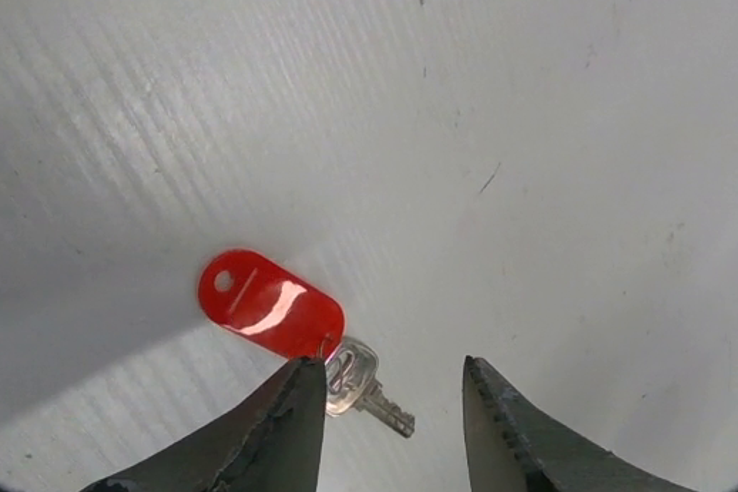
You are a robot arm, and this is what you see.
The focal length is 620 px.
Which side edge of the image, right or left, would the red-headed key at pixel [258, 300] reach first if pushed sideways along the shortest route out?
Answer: Left
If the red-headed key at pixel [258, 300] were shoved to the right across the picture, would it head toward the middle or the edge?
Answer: The middle
